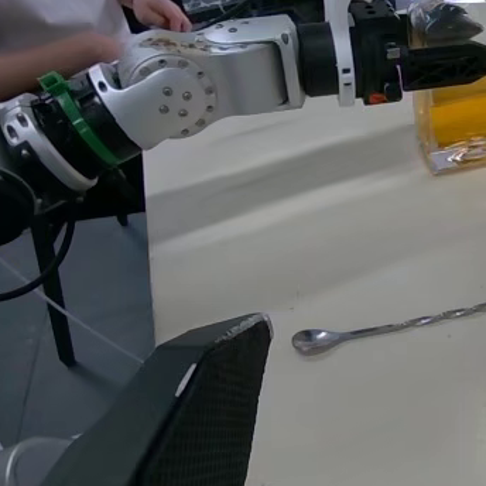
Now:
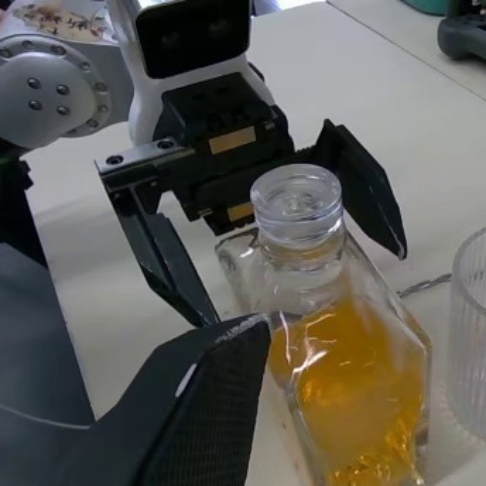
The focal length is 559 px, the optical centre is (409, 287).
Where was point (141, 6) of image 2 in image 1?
moved
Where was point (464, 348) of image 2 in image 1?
out of view
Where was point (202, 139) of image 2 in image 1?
moved
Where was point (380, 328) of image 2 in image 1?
moved
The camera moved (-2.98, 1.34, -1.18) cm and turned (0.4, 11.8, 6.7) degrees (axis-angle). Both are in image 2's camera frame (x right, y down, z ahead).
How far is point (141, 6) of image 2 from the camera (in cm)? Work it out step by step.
Match in image 1: it moved, so can't triangulate
Depth ~ 17.5 cm
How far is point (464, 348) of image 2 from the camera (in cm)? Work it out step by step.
Match in image 1: out of view, so can't triangulate
Depth ~ 25.1 cm
